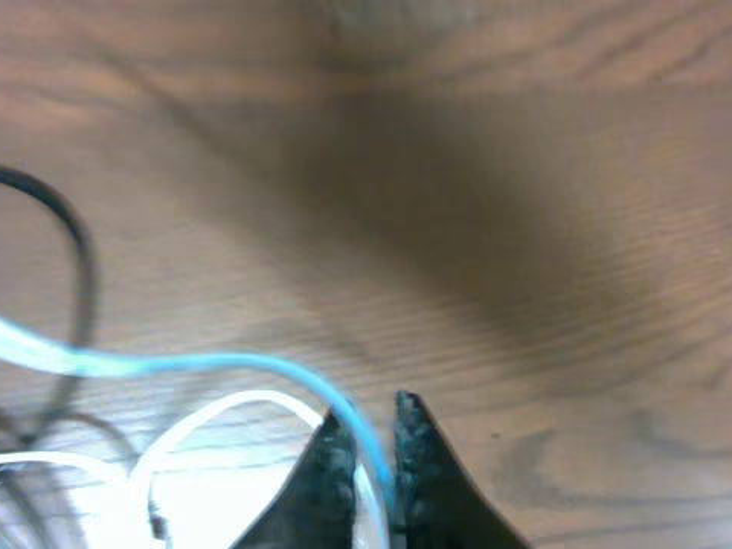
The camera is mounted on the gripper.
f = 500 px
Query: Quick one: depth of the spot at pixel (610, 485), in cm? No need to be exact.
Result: 26 centimeters
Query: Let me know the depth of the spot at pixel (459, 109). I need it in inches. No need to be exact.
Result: 10 inches
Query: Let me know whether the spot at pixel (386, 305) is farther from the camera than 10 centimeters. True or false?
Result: True
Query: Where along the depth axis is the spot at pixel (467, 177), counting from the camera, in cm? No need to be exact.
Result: 26 centimeters
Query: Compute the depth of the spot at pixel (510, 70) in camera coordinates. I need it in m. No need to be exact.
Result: 0.27 meters
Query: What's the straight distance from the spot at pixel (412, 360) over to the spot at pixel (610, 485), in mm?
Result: 130 millimeters
